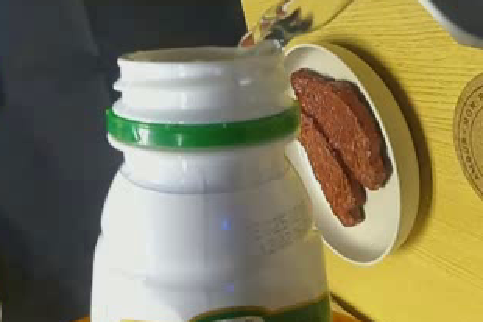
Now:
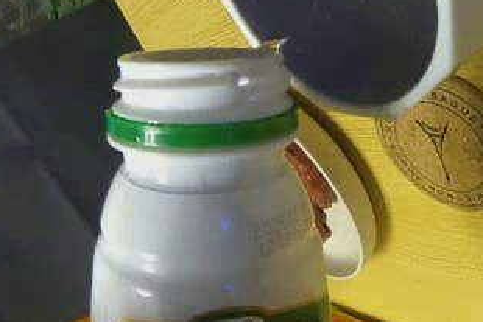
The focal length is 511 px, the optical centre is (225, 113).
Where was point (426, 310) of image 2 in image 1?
[422, 315]
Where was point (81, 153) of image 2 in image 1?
hidden
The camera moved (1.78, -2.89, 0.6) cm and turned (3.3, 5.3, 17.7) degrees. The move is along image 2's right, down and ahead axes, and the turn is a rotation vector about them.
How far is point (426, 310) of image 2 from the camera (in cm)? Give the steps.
Match in image 1: (422, 315)
Lens distortion: too large to triangulate
Depth by eye ≈ 38.6 cm
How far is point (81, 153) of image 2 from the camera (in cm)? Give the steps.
Match in image 1: hidden, so can't triangulate
Depth by eye ≈ 64.6 cm
